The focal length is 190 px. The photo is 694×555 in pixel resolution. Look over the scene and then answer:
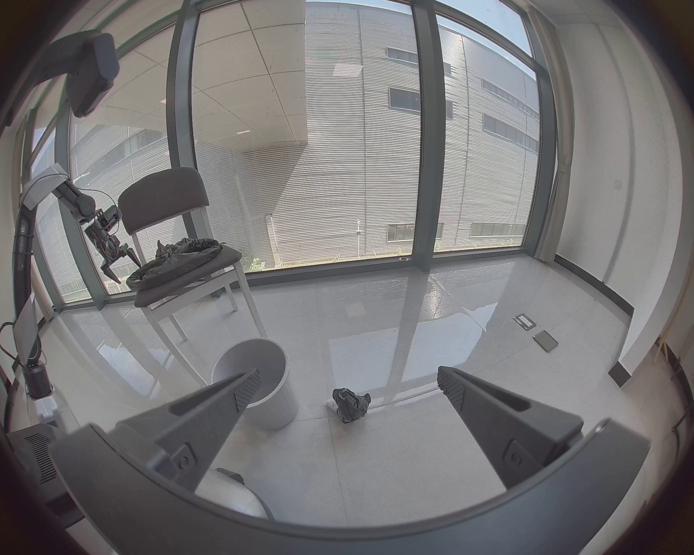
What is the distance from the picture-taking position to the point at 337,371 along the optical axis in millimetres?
670

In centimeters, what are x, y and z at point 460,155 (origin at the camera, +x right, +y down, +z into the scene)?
(82.3, -87.8, 108.0)

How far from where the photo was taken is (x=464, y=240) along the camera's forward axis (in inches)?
55.93

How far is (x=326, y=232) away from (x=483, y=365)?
3.665ft

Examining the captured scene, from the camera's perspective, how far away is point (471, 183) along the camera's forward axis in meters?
1.195

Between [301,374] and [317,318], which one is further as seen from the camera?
[317,318]

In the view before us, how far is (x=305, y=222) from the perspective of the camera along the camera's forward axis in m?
1.146

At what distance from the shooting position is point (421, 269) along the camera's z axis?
1301mm

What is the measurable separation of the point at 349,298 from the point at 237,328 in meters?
0.623

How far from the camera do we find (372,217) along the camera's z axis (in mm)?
1208

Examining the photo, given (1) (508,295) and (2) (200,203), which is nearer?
(2) (200,203)

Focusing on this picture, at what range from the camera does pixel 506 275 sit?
1212 millimetres

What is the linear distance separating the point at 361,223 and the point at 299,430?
3.741 ft

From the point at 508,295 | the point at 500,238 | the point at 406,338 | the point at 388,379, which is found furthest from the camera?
the point at 500,238

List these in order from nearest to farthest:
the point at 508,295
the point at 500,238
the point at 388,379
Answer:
the point at 388,379 < the point at 508,295 < the point at 500,238

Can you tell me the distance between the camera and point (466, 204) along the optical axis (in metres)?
1.268

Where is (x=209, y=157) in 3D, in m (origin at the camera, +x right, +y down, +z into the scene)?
(-0.817, -0.706, 0.842)

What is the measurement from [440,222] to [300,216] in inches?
40.17

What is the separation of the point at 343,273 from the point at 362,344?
592mm

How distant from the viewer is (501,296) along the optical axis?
998mm

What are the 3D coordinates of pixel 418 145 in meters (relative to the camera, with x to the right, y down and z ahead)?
(0.470, -0.854, 1.026)

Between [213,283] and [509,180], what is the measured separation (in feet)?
7.239

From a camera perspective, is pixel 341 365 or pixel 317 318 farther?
pixel 317 318
